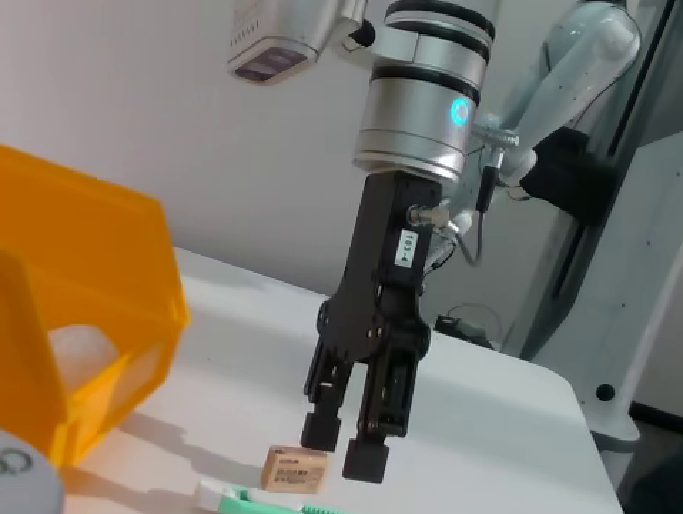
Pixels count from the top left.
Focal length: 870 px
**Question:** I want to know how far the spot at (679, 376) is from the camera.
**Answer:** About 115.8 inches

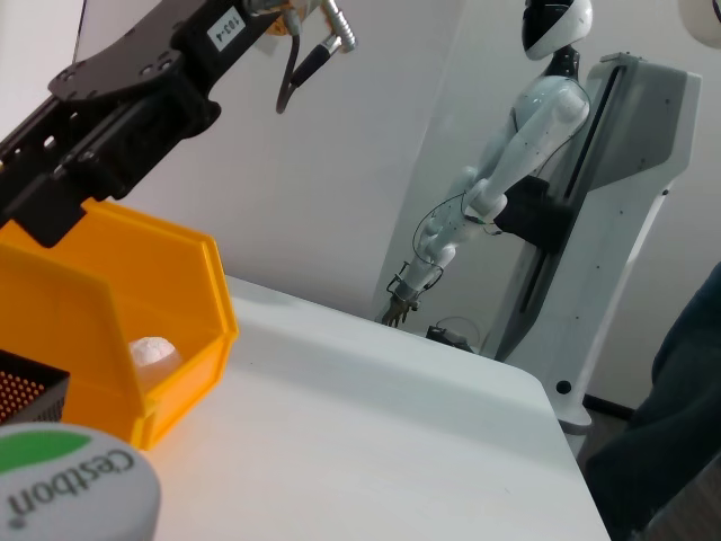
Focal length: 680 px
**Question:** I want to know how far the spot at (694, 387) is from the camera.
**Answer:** About 55.2 inches

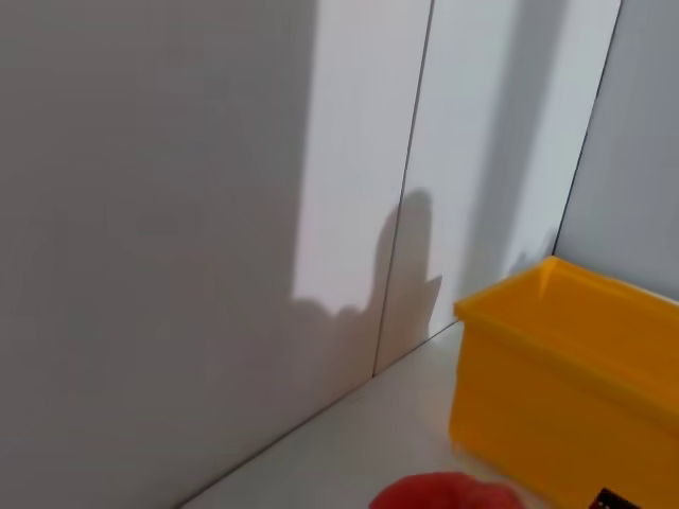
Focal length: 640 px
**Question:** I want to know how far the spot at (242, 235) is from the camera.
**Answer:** About 14.6 inches

